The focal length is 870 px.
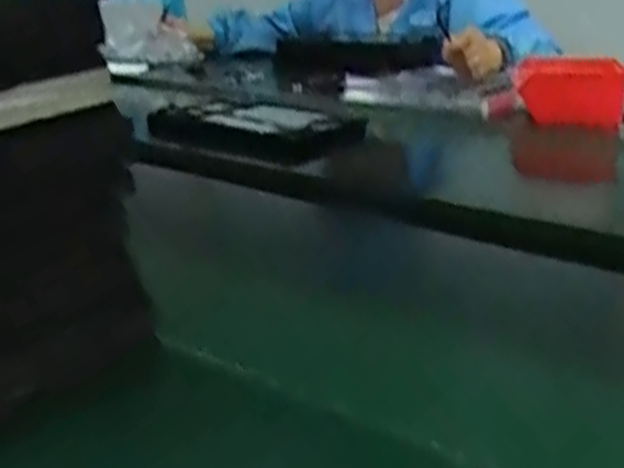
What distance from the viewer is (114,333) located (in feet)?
1.389

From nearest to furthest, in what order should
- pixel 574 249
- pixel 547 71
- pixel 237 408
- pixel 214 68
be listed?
pixel 237 408
pixel 574 249
pixel 547 71
pixel 214 68

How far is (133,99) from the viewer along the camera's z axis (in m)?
1.298

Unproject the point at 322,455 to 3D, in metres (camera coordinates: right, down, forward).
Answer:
(0.007, 0.145, 0.566)

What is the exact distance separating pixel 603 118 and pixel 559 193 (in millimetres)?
106

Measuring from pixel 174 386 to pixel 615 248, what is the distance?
1.268 ft

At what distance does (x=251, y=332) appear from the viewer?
32.36 inches

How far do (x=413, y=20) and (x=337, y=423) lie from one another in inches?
42.75

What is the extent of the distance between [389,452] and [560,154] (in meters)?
0.599

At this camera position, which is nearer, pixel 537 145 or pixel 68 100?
pixel 68 100

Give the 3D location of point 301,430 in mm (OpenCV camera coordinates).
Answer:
(-7, 125, 553)

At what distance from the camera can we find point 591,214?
1.080 metres

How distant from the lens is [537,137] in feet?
3.501

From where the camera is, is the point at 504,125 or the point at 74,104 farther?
the point at 504,125

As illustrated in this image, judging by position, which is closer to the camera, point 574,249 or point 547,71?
point 574,249

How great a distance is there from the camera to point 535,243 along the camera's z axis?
0.703m

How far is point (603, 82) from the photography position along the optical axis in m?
1.029

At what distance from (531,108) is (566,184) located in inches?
4.23

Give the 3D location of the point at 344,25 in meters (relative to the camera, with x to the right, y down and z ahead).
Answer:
(0.062, -0.403, 1.678)

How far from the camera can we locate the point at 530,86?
1.042 metres

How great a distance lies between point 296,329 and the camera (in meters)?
0.875

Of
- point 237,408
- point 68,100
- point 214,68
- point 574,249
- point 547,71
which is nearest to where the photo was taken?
point 68,100

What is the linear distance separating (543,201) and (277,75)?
62.2 centimetres
